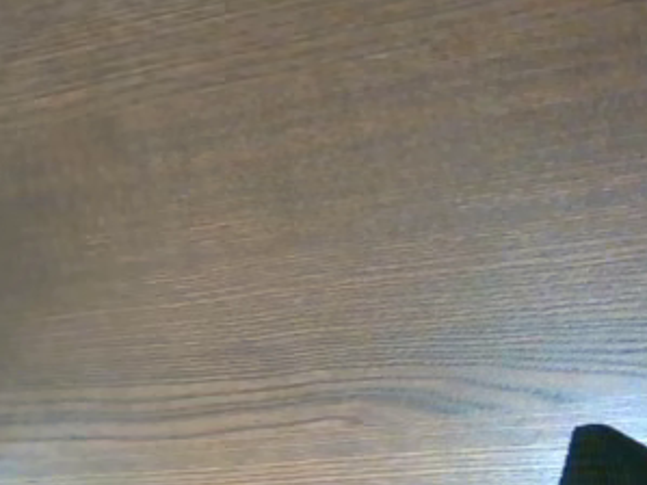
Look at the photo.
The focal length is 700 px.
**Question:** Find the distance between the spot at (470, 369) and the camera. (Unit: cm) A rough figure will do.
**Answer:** ~34 centimeters.

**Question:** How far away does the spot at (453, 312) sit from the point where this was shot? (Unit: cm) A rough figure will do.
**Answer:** ~34 centimeters.

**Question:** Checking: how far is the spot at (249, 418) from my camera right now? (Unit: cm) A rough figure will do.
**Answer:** ~35 centimeters.

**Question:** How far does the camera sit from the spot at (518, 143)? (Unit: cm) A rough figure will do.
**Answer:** ~33 centimeters.

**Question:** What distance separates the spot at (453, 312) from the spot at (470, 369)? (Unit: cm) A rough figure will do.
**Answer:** ~3 centimeters.

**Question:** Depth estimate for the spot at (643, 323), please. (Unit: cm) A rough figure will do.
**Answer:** ~34 centimeters.

